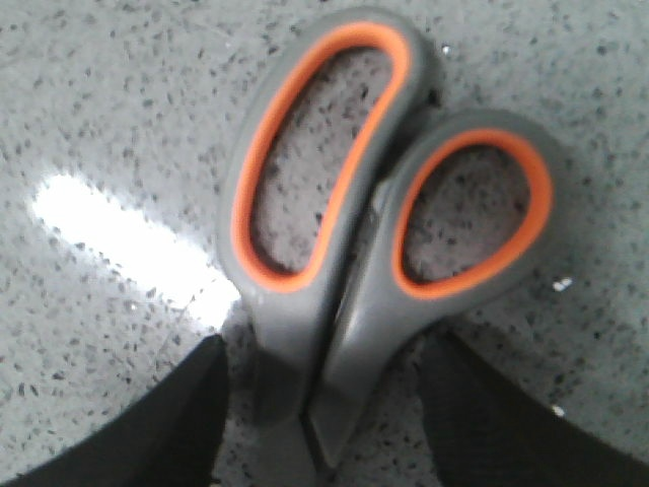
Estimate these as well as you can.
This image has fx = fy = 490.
The camera sees point (149, 53) at a depth of 0.13 m.
A string stretched from the scissors @ (304, 336) to point (149, 53) would measure 0.08 m.
The estimated depth of point (197, 210) from the camera is 0.13 m.
A straight line from point (310, 194) to point (197, 210) would be 0.03 m long.
Measured from the camera, point (310, 194) is 0.13 m away.
In this image, the depth of the scissors @ (304, 336) is roughly 0.12 m.
Point (221, 148) has a depth from the camera of 0.13 m.
